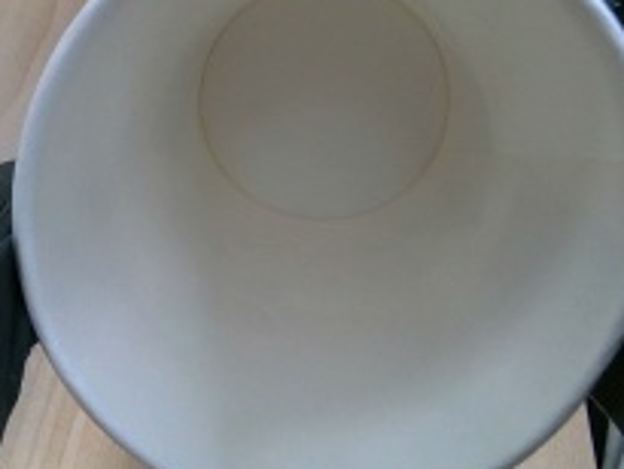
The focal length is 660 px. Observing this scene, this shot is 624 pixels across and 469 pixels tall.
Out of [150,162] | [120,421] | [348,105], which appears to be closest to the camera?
[120,421]

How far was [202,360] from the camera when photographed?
0.306 ft

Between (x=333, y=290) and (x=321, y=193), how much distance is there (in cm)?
2.7

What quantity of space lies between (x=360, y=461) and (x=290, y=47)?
0.07 meters

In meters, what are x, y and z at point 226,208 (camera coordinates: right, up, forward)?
(-0.016, 0.005, 0.123)

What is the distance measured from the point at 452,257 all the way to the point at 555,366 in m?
0.03

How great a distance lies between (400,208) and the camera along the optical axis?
125 mm

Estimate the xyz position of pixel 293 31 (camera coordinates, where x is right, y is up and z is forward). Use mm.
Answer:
(-3, 35, 114)

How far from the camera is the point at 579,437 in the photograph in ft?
0.84

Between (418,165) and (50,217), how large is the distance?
7.2 centimetres

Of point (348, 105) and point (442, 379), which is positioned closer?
point (442, 379)

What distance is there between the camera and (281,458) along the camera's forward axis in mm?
88

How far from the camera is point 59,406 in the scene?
0.19 metres

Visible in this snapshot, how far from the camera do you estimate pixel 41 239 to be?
0.07 meters

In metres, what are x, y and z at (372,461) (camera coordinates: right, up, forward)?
(0.007, -0.029, 0.090)

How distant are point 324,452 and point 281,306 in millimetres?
25

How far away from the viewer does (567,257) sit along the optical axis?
0.09 m

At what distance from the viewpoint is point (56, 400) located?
19.4 centimetres

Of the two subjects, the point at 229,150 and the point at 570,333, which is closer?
the point at 570,333

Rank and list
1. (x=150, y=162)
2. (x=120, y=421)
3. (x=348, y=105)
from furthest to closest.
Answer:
(x=348, y=105) → (x=150, y=162) → (x=120, y=421)

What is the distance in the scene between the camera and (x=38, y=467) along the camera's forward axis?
0.18 meters
